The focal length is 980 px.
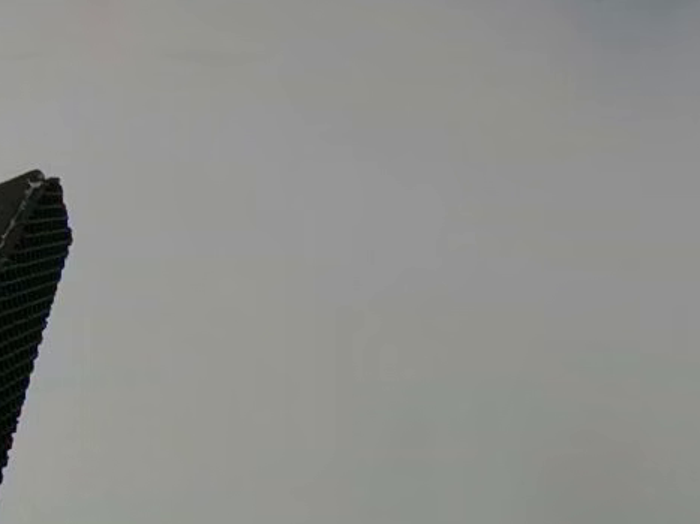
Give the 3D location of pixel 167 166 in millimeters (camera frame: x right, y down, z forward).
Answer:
(-69, -36, 368)

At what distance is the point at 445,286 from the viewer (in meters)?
0.317

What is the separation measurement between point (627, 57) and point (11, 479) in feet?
1.027

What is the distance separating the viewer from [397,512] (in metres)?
0.250

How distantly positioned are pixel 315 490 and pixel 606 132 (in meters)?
0.203

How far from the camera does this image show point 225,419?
0.274 m

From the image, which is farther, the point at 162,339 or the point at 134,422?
the point at 162,339

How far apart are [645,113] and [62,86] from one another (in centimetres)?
24.4

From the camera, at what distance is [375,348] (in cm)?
29.6

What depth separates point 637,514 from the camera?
0.821ft

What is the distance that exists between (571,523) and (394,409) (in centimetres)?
5.8

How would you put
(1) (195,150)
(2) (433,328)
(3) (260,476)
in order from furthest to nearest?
(1) (195,150) → (2) (433,328) → (3) (260,476)

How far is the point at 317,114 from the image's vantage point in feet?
1.298

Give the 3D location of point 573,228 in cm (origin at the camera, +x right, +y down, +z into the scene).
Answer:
(7.8, -1.2, 33.9)

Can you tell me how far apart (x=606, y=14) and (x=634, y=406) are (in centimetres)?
25.0

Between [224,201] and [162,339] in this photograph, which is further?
[224,201]

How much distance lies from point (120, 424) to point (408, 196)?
135 mm

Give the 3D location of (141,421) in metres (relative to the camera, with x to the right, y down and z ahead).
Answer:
(-0.058, 0.044, 0.274)

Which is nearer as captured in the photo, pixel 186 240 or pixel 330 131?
pixel 186 240

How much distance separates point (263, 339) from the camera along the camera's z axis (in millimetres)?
298

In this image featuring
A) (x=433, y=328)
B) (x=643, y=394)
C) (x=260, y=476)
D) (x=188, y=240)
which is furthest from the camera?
(x=188, y=240)

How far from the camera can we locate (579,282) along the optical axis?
12.53 inches

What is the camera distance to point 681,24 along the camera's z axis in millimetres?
456
